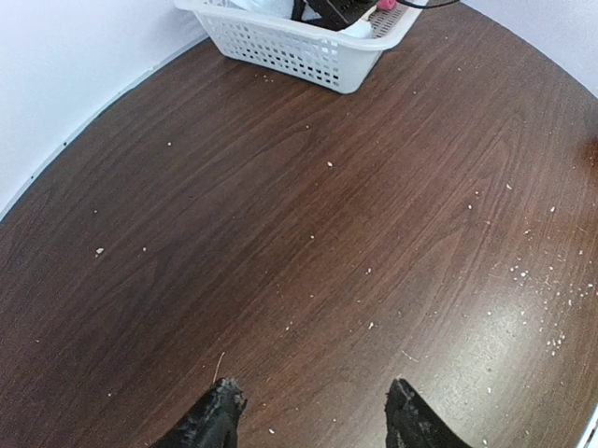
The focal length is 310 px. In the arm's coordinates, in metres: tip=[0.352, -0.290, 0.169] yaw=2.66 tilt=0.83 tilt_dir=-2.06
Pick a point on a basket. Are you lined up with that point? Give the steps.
Basket: pixel (333, 60)
Spot straight below the gripper: (308, 375)
Offset right in the image ≈ 0.024 m
Offset up in the image ≈ 0.281 m
Image right, in the arm's axes = (cos(yaw), sin(yaw)) = (cos(2.66), sin(2.66)) = (-0.886, 0.463)
Image up, in the arm's axes = (-sin(yaw), cos(yaw)) = (-0.463, -0.886)
Move = offset right * image right + offset up * image up = 0.024 * (-0.886, 0.463) + 0.281 * (-0.463, -0.886) = (-0.151, -0.238) m
New position = tip + move = (0.352, -0.290) + (-0.151, -0.238) = (0.201, -0.528) m
Length of the move = sqrt((-0.151)^2 + (-0.238)^2) = 0.282 m
Lined up (within 0.02 m)? 0.282 >= 0.02, so no
